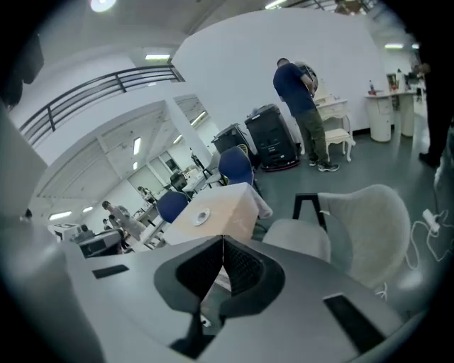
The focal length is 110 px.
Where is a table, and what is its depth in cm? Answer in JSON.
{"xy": [216, 208], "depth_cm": 73.3}
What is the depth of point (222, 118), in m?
2.383
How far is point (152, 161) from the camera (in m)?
4.779
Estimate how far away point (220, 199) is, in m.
0.809
